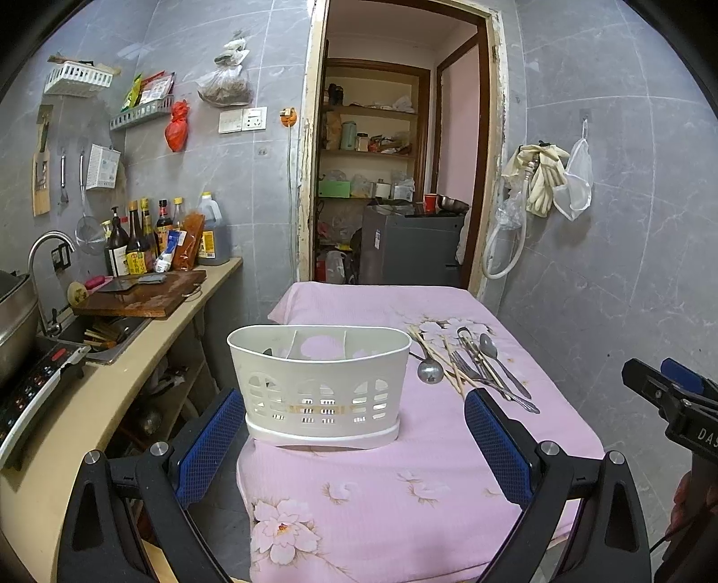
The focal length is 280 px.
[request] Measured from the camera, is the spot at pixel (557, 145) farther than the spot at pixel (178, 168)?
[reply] No.
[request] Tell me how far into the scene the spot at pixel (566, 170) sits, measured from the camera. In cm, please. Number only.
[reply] 53.9
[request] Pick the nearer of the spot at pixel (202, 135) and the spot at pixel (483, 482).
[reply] spot at pixel (483, 482)
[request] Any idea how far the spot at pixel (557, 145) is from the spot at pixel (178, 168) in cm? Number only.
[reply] 134.5
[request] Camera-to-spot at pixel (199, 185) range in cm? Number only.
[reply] 79.4
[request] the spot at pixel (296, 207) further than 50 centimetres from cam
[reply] Yes.
